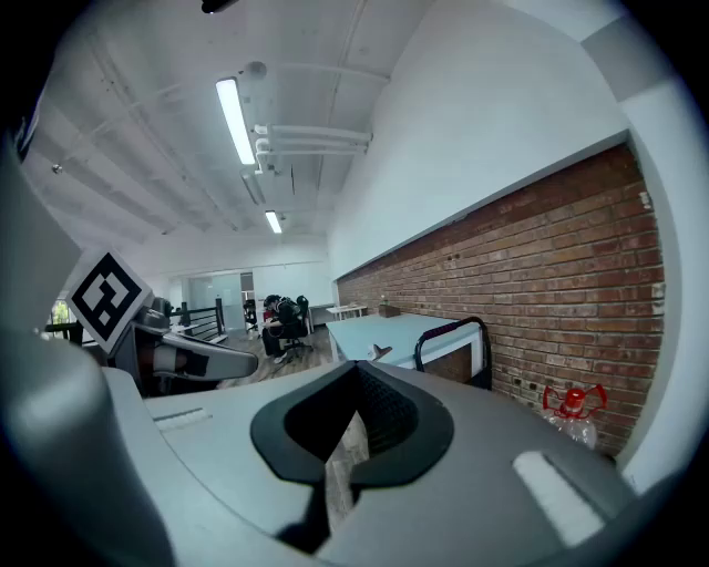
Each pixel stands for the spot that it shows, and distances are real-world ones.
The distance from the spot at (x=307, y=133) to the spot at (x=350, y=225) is 152cm.
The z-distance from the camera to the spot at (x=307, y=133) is 137cm.
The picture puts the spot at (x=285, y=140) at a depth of 142cm.
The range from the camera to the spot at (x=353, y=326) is 142cm.
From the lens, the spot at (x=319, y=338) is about 368cm away.
